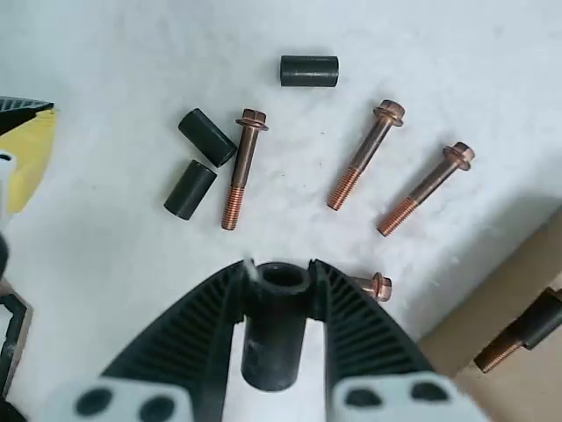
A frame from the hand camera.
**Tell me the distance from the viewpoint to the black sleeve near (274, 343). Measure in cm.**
Roughly 12.3 centimetres.

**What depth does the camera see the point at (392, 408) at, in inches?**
The camera is 2.8 inches from the point at (392, 408).

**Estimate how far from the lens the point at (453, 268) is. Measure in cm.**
The depth is 26.9 centimetres.

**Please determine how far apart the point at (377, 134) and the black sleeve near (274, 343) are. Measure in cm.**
My estimate is 16.5 centimetres.

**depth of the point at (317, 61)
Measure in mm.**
I'd say 236 millimetres.

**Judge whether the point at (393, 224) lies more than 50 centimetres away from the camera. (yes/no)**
no

